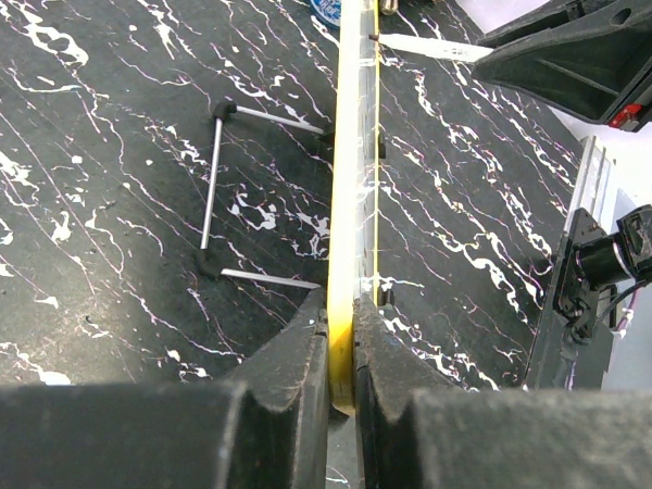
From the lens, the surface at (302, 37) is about 50.1 cm away.
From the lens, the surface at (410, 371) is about 8.3 cm away.
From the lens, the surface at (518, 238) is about 57.4 cm away.
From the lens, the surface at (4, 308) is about 28.7 cm away.
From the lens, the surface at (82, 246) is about 32.0 cm away.
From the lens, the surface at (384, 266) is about 44.7 cm away.
